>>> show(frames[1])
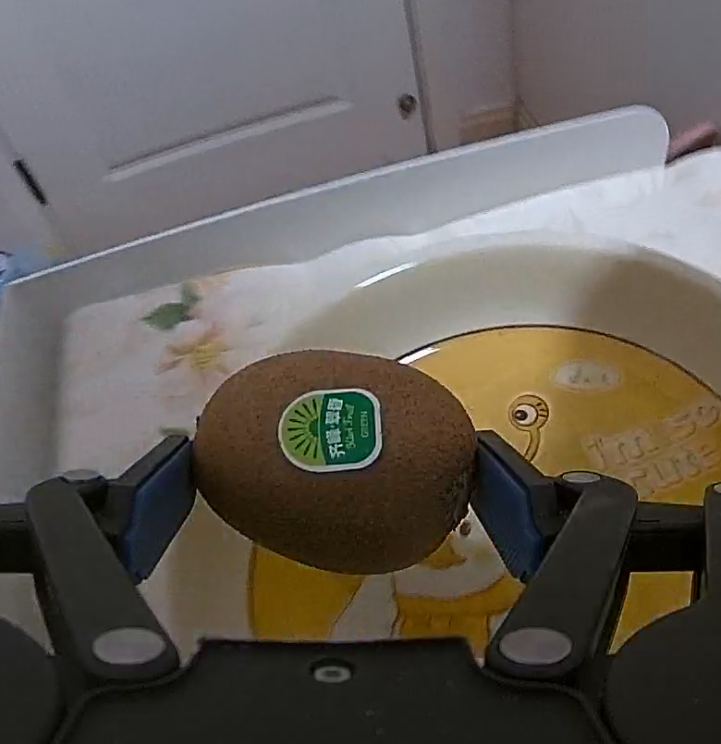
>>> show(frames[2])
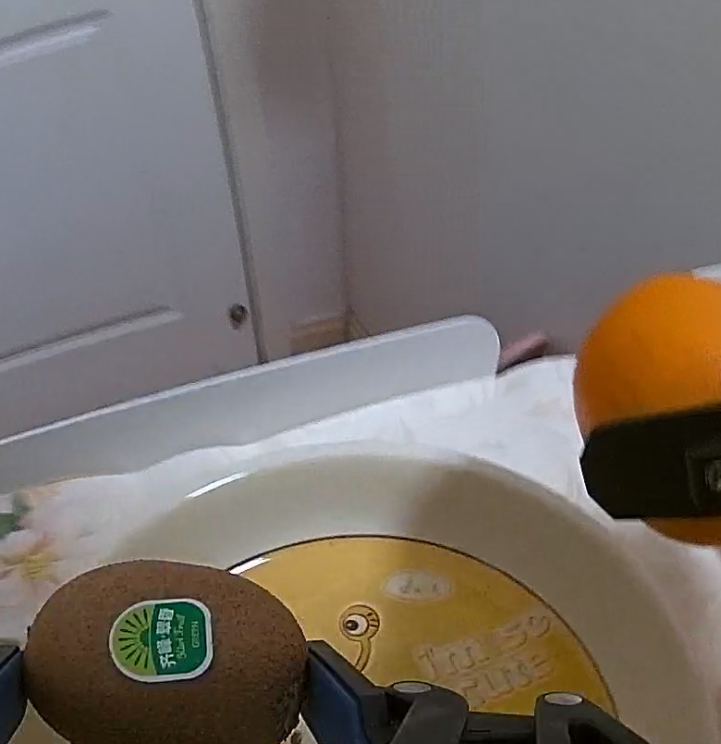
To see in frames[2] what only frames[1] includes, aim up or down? Down
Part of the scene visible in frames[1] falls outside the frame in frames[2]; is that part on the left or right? Left
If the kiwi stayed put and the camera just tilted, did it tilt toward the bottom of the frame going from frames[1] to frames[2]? No
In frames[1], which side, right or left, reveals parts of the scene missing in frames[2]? Left
